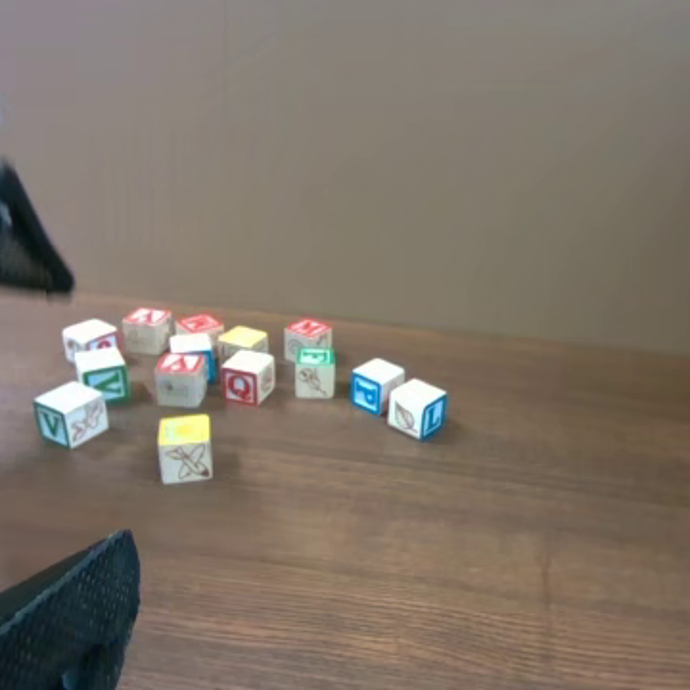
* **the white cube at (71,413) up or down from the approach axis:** down
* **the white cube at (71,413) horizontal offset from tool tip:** left 237 mm
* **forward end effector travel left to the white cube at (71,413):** 269 mm
